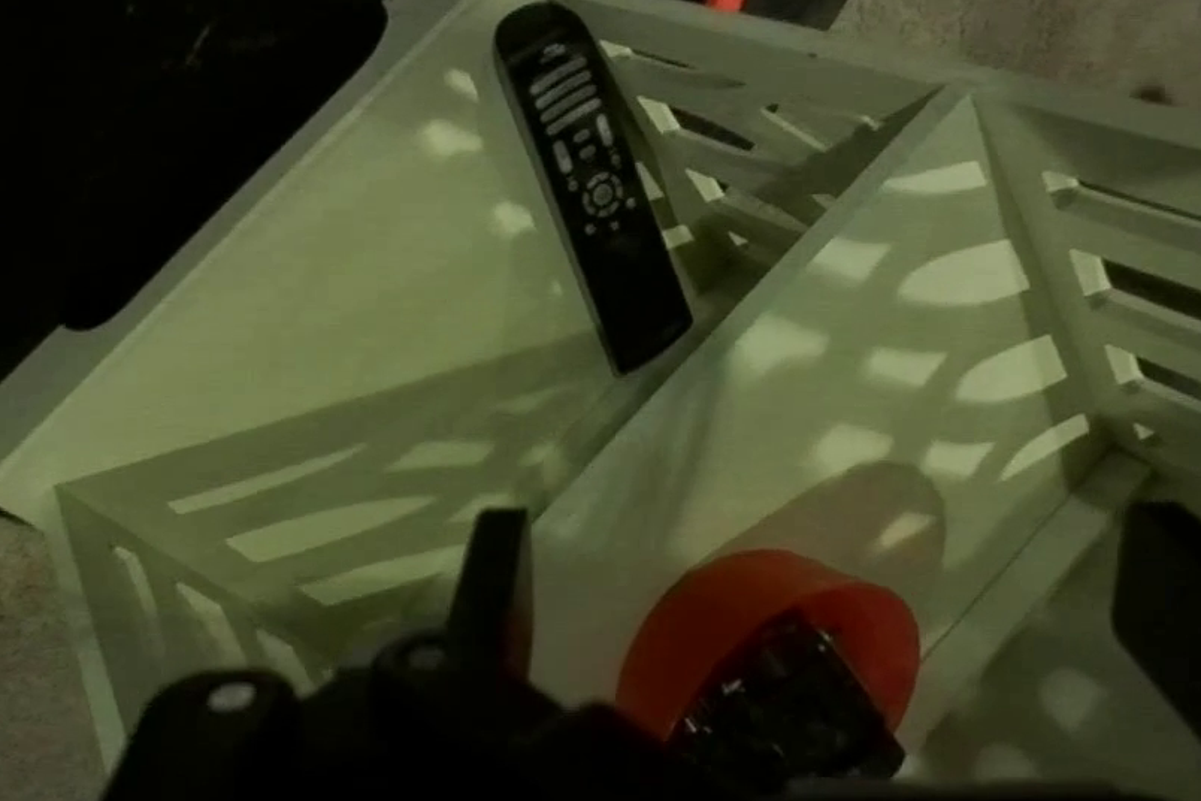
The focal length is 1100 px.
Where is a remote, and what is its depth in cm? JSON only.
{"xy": [592, 190], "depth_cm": 64.0}
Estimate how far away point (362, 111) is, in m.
0.57
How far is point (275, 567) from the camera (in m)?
0.67
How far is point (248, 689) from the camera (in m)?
0.11
